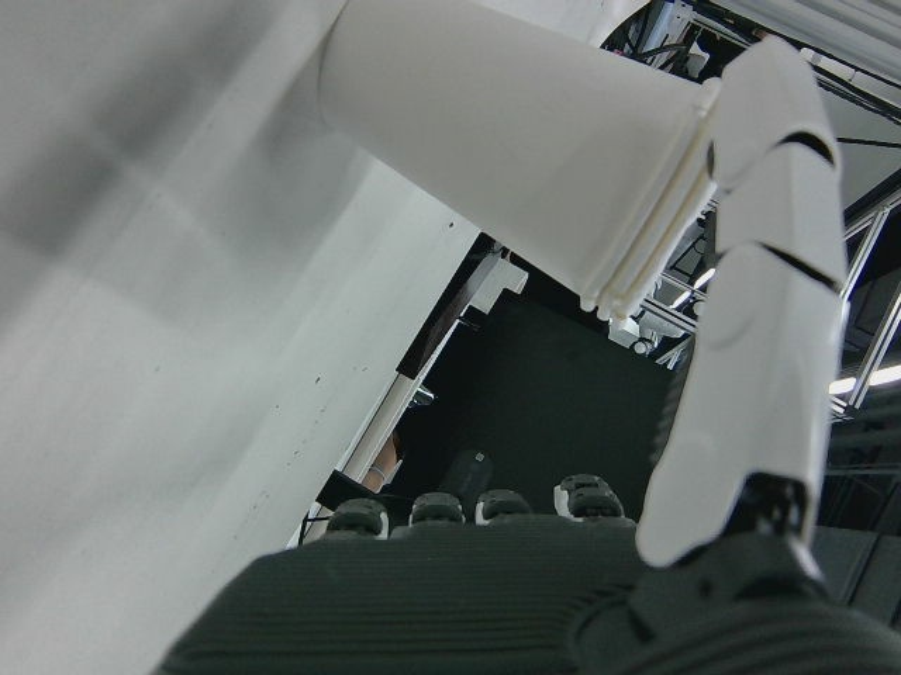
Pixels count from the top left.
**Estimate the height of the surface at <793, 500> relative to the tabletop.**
Its height is 0.134 m.

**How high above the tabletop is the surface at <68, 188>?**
It's 0.000 m up.

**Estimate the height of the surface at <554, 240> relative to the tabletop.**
It's 0.087 m up.

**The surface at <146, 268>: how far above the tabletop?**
It's 0.000 m up.

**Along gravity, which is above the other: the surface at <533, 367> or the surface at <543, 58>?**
The surface at <533, 367> is higher.

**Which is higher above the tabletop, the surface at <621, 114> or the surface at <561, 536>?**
It's the surface at <561, 536>.

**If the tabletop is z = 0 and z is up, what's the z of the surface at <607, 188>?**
Its height is 0.094 m.

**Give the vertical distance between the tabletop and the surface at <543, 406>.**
It's 0.118 m up.

